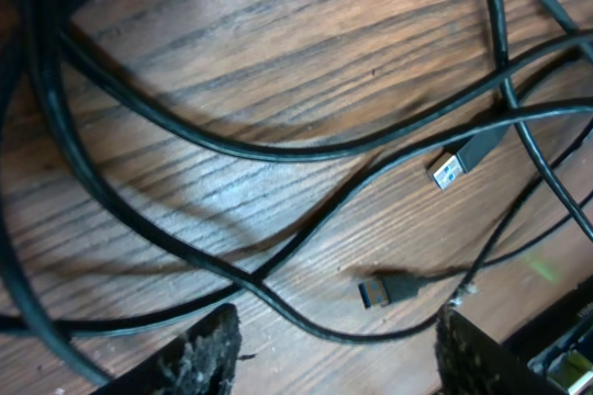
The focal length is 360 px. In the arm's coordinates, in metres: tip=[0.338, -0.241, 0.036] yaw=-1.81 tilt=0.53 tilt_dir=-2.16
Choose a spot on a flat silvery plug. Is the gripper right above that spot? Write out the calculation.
Flat silvery plug: at (449, 170)
Where the gripper would land: (278, 224)
Error right in the image ≈ 0.074 m
Error up in the image ≈ 0.006 m
Image right, in the arm's axes = (cos(yaw), sin(yaw)) = (cos(-1.81), sin(-1.81)) = (-0.237, -0.972)
Image up, in the arm's axes = (-sin(yaw), cos(yaw)) = (0.972, -0.237)
Move = error right × image right + error up × image up = 0.074 × (-0.237, -0.972) + 0.006 × (0.972, -0.237) = (-0.012, -0.073) m
Target = tip + move = (0.338, -0.241) + (-0.012, -0.073) = (0.326, -0.314) m
Distance to move = √((-0.012)² + (-0.073)²) = 0.074 m
Lined up (within 0.02 m)? 0.074 ≥ 0.02, so no
